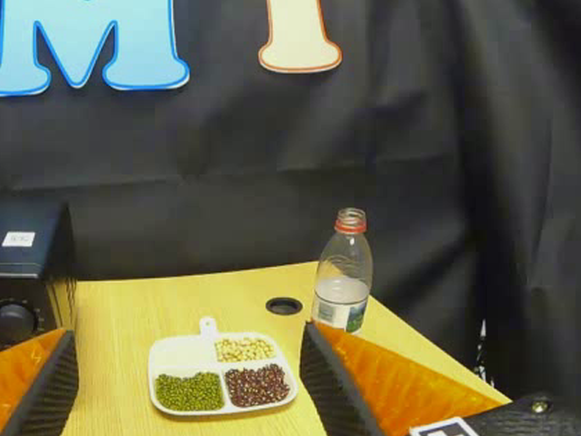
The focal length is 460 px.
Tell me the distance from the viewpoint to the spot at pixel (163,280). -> 27.4in
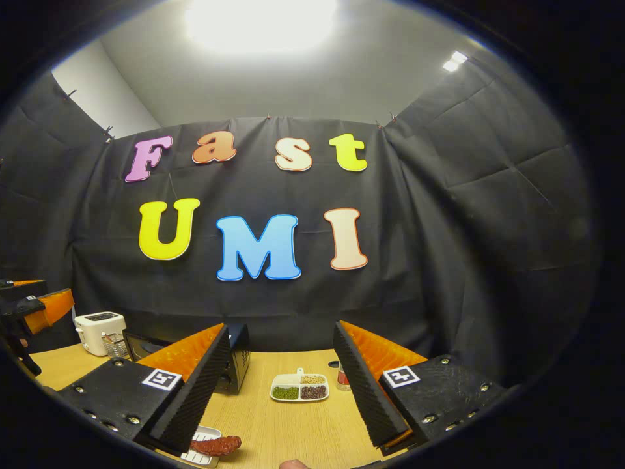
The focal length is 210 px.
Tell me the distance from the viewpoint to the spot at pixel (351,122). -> 44.4in
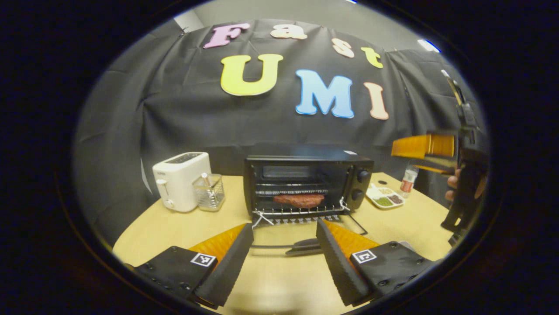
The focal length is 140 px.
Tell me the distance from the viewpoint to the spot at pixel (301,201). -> 13.7in
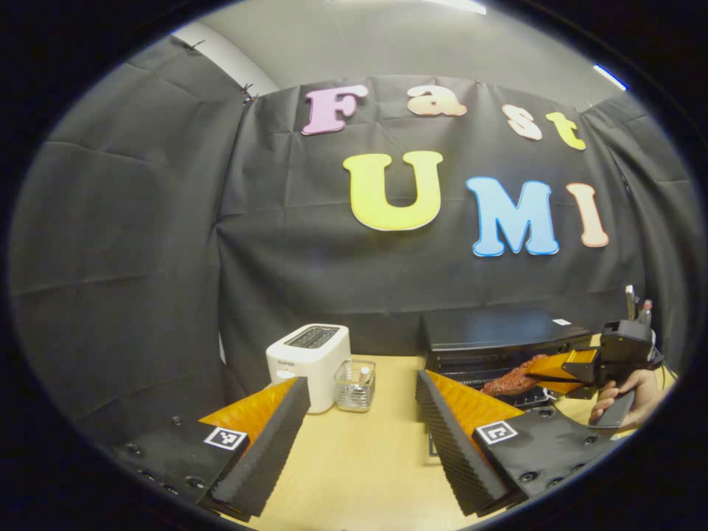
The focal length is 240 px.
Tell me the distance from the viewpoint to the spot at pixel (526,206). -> 27.3in
